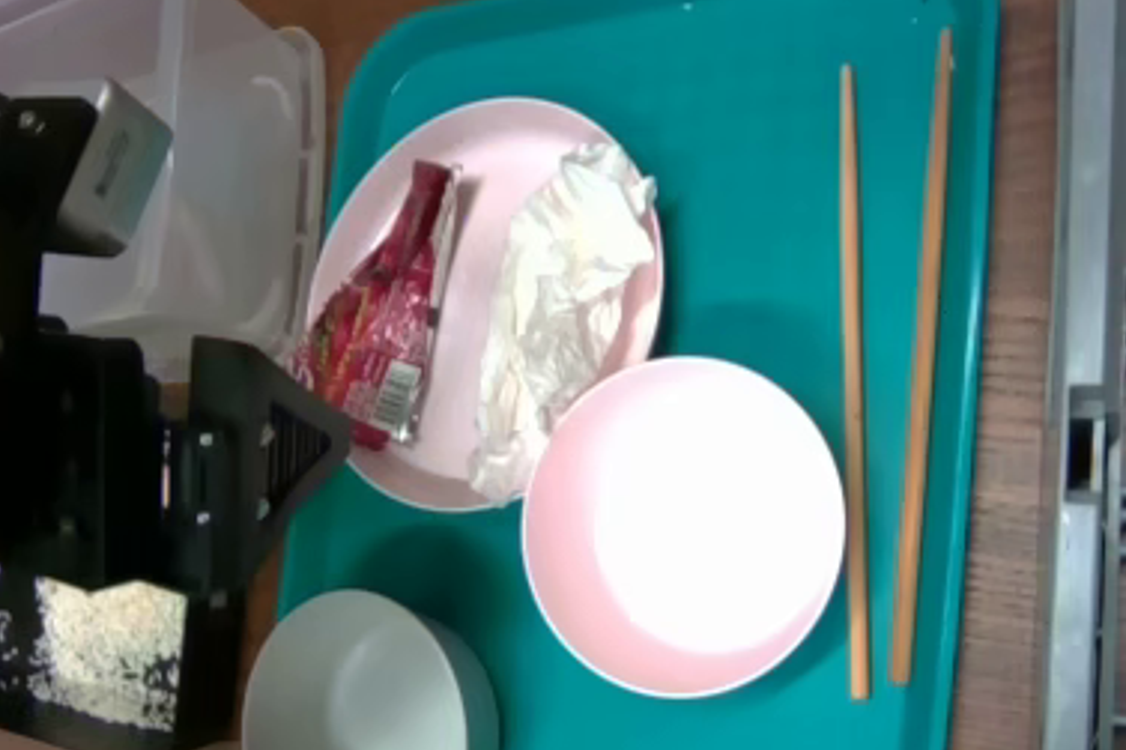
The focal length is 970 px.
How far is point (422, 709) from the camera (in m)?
0.437
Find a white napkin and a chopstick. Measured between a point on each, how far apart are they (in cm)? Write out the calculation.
White napkin: at (577, 237), depth ≈ 38.9 cm
Chopstick: at (942, 70), depth ≈ 35.3 cm
Gap across the image ≈ 14.2 cm
Depth gap = 38.9 − 35.3 = 3.6 cm
Distance = √(gap across the image² + depth gap²) = √(14.2² + 3.6²) = 14.6 cm
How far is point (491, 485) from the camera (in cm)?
40.6
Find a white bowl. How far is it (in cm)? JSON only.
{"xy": [371, 724], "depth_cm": 45.1}
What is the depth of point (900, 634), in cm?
33.8
